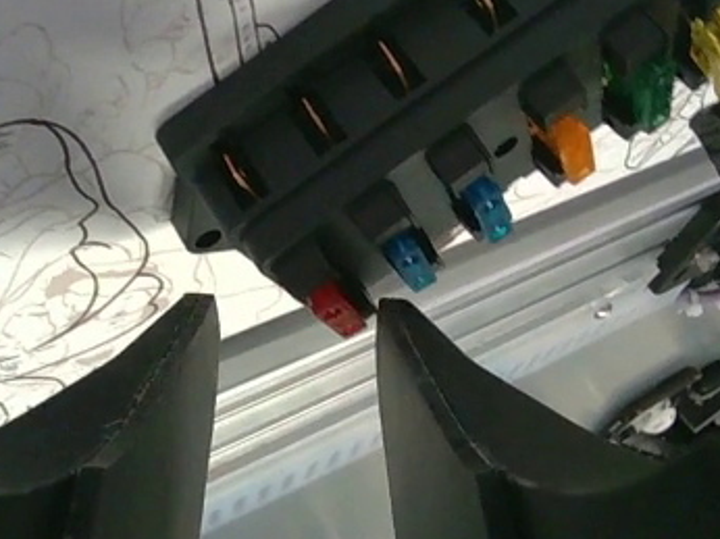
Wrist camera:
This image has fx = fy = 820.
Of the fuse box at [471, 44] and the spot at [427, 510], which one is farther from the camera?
the fuse box at [471, 44]

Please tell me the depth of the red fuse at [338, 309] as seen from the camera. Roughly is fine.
5 inches

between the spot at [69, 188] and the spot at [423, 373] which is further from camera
the spot at [69, 188]

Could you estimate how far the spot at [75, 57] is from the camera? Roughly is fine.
4 inches

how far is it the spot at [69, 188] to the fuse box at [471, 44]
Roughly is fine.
3 inches

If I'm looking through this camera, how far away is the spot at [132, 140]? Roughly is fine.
5 inches

